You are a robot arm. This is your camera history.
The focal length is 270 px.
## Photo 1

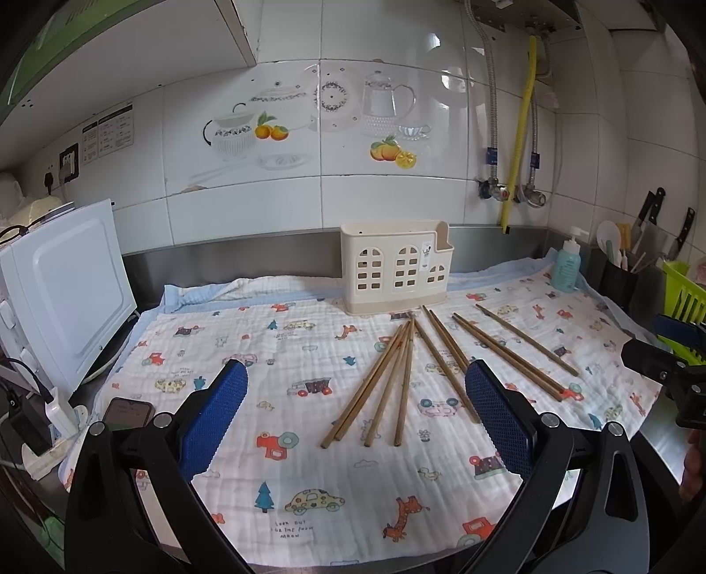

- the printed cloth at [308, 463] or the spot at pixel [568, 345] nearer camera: the printed cloth at [308, 463]
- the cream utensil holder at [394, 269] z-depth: 0.433 metres
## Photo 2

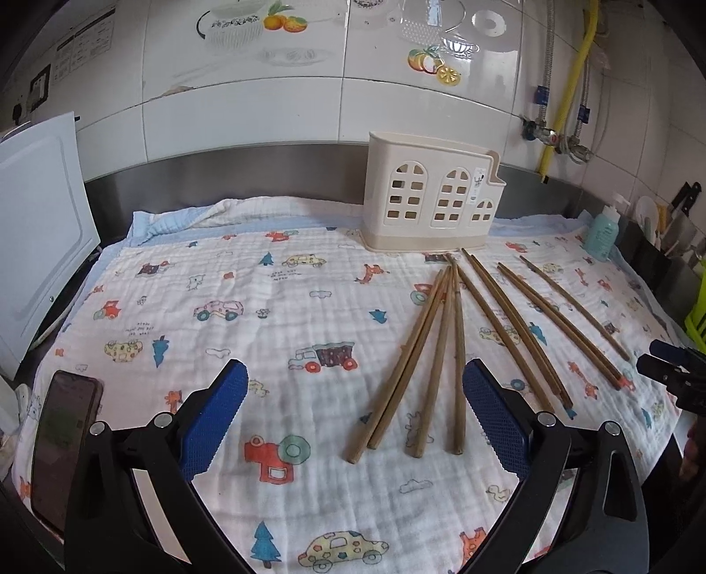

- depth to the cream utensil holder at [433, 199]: 0.306 metres
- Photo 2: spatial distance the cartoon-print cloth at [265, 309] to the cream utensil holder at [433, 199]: 0.225 metres
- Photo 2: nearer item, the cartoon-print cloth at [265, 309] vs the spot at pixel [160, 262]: the cartoon-print cloth at [265, 309]
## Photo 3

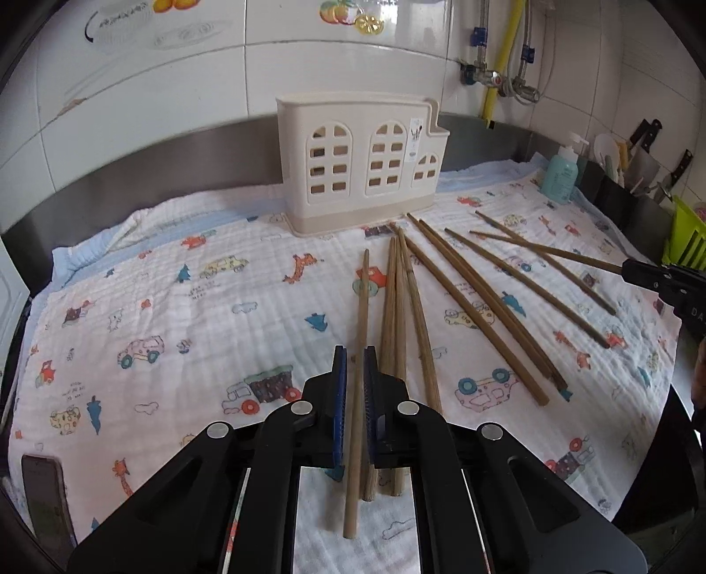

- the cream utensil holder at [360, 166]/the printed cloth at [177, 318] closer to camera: the printed cloth
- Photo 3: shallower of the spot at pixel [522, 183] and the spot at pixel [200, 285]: the spot at pixel [200, 285]
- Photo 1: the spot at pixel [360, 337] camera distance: 0.401 metres
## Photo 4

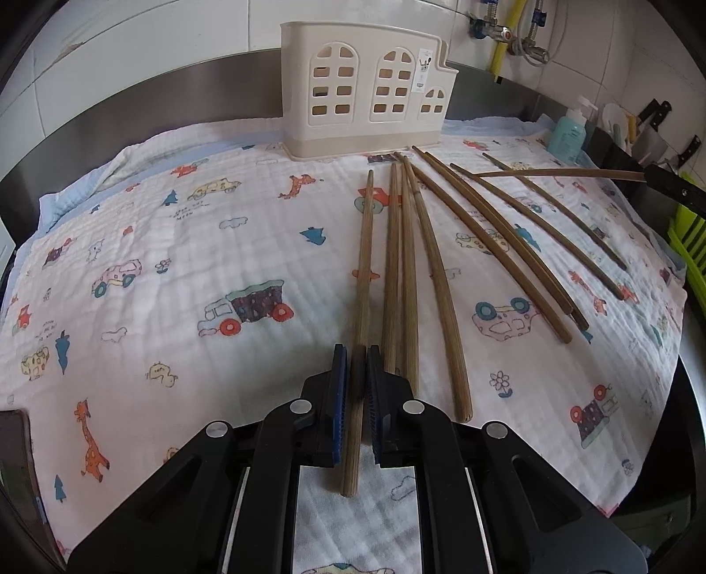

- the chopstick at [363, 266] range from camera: 0.162 metres
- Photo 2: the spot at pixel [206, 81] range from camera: 0.274 metres
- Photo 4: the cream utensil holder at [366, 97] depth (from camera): 0.213 metres
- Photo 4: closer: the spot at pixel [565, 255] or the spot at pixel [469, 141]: the spot at pixel [565, 255]
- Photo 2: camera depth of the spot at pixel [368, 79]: 0.331 metres
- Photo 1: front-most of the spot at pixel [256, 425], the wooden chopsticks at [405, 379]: the spot at pixel [256, 425]
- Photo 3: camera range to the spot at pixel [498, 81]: 0.317 metres
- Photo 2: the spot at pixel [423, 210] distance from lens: 0.316 metres
